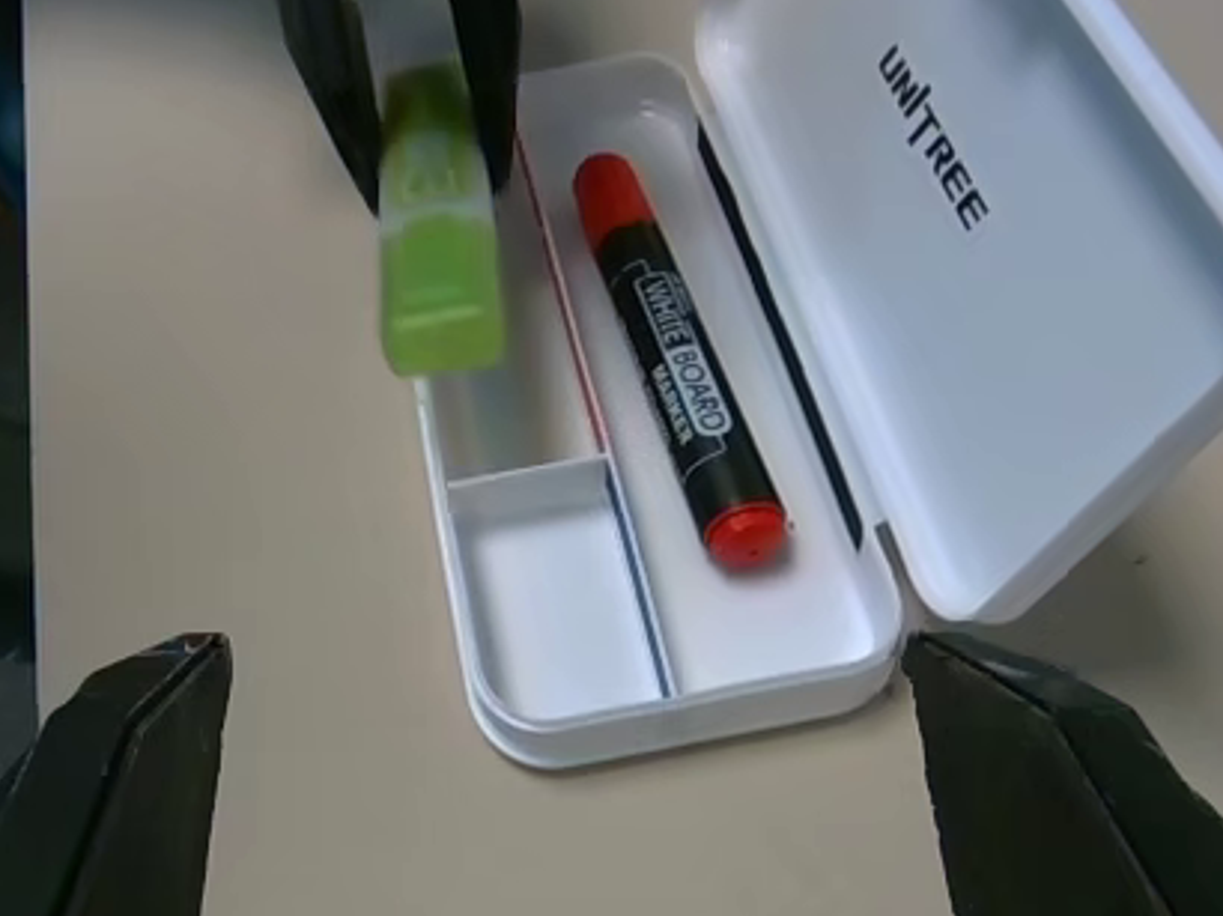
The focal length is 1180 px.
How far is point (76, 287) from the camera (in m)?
0.312
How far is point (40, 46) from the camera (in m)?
0.371
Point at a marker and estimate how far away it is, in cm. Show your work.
Location: (738, 505)
Edges: (641, 377), (712, 346)
Size in pixels = √((712 − 641)² + (377 − 346)²) = 77 px
True size ≈ 1.7 cm
Distance = focal length × true size / size in pixels = 1180 × 1.7 / 77 = 26.1 cm
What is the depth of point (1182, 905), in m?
0.078
